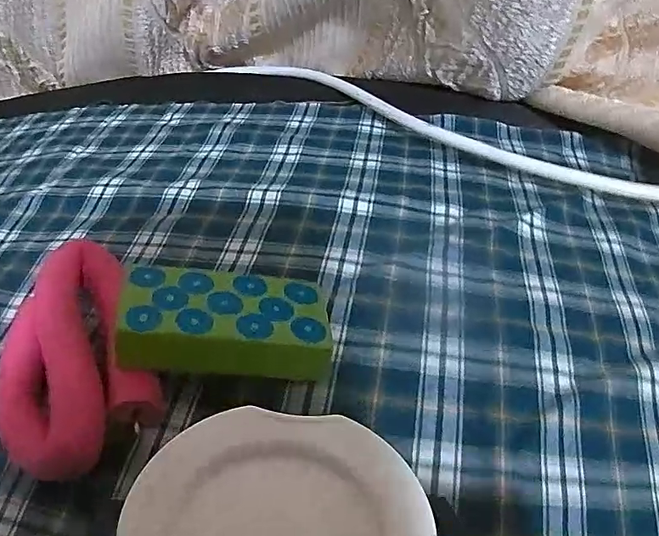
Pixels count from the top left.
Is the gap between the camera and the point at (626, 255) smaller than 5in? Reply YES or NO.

NO.

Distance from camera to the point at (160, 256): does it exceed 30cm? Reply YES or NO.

NO.

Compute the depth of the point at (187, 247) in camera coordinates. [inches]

Approximately 7.8in.

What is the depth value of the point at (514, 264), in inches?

Approximately 7.7in.

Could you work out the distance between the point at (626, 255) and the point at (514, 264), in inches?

Approximately 2.4in.

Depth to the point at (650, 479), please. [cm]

Approximately 12.6cm.

